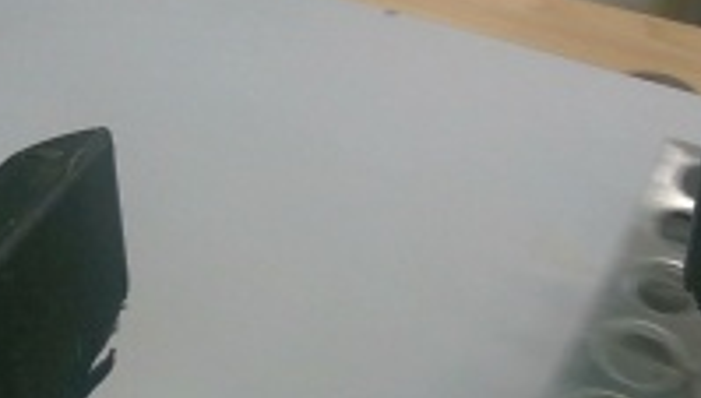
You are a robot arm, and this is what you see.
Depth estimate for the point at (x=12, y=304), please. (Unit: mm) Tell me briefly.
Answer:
Looks like 72 mm.
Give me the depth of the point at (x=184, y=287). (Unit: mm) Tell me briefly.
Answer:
301 mm from the camera.
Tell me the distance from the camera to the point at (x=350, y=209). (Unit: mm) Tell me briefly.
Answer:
Somewhere near 328 mm.
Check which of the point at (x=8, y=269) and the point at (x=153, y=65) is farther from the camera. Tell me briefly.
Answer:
Farther: the point at (x=153, y=65)
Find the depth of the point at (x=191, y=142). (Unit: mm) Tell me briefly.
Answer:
The camera is 368 mm from the point at (x=191, y=142).
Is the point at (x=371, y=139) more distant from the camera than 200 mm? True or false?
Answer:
true
